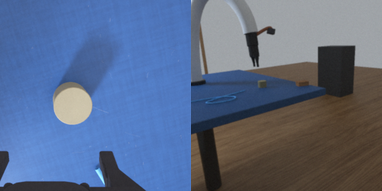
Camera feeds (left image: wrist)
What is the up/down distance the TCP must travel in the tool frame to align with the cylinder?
Up 1.6 centimeters
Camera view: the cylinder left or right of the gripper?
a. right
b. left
a
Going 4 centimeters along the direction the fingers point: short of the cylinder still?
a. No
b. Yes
b
